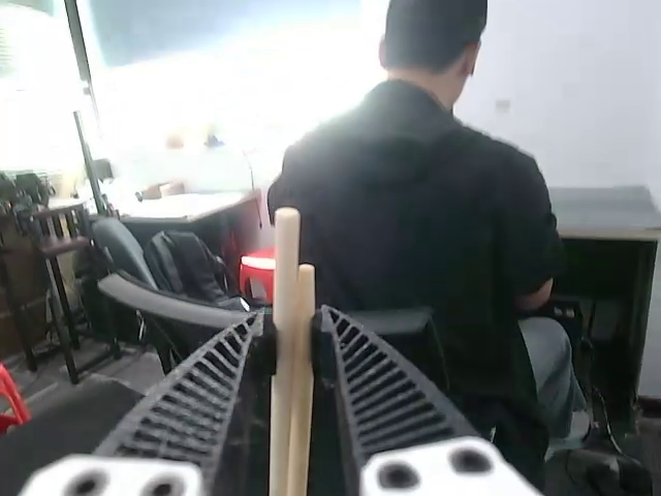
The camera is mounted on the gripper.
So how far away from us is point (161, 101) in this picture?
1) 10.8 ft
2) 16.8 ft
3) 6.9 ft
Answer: 3
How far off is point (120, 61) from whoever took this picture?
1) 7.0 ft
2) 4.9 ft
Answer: 1
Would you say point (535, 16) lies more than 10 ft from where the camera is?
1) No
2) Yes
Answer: 1
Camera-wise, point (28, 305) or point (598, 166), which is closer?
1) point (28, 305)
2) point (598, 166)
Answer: 2
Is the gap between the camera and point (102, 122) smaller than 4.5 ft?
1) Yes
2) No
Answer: 2
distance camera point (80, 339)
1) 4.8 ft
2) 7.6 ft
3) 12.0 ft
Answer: 2
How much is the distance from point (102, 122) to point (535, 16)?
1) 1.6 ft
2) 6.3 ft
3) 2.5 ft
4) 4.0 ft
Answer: 2
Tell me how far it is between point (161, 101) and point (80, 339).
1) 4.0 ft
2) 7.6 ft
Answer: 1
